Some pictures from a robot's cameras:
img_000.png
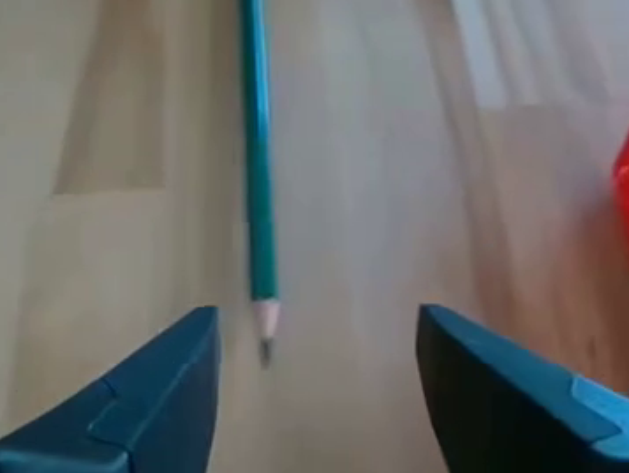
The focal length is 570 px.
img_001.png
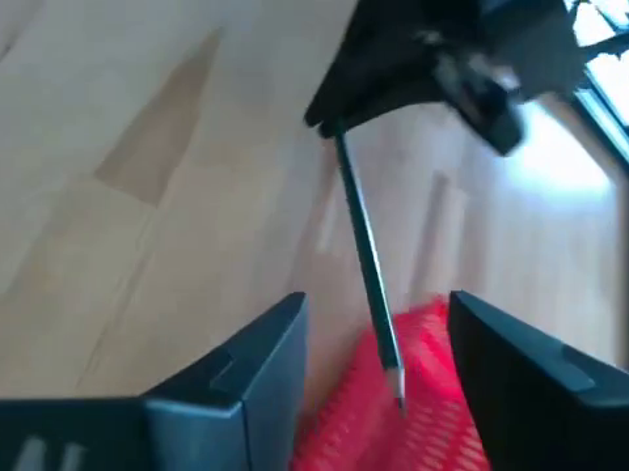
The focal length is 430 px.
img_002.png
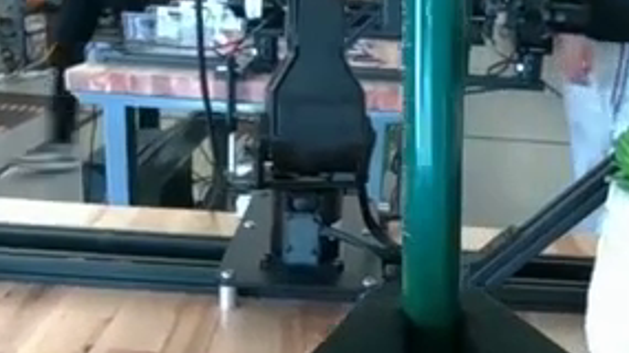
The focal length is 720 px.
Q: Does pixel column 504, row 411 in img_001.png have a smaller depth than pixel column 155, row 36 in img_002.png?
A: Yep.
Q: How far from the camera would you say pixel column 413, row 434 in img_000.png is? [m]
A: ~0.14 metres.
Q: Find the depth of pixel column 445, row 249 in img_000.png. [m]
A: ~0.15 metres.
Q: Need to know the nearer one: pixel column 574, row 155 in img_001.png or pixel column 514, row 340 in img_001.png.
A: Pixel column 514, row 340 in img_001.png.
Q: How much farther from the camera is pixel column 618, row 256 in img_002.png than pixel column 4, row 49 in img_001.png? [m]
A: 0.26 metres.
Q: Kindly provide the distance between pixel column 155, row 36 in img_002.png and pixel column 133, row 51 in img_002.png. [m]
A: ~0.11 metres.
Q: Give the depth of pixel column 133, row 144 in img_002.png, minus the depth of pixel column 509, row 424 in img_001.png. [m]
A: 1.57 metres.
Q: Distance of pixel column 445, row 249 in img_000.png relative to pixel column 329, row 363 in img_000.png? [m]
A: ~0.04 metres.
